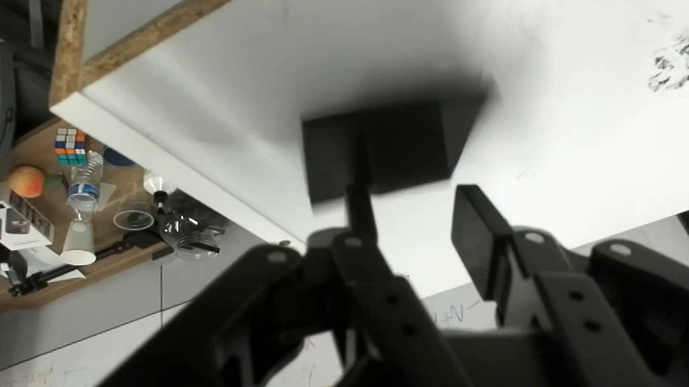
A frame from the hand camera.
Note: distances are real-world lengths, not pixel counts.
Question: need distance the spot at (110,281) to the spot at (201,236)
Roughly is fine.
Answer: About 2 ft.

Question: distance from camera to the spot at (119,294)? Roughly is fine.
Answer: About 6 ft.

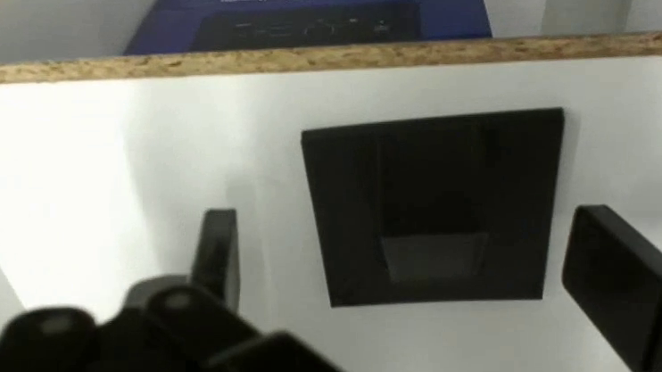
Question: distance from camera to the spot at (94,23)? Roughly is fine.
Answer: About 1 ft.

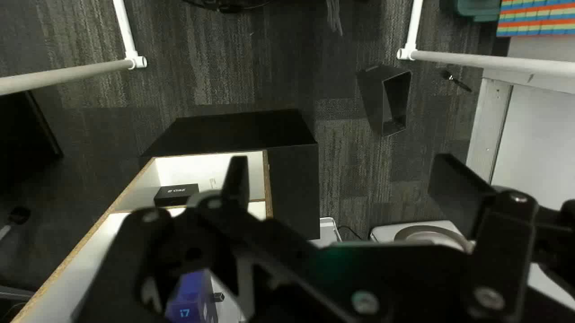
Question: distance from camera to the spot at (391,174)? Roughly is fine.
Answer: About 5 ft.

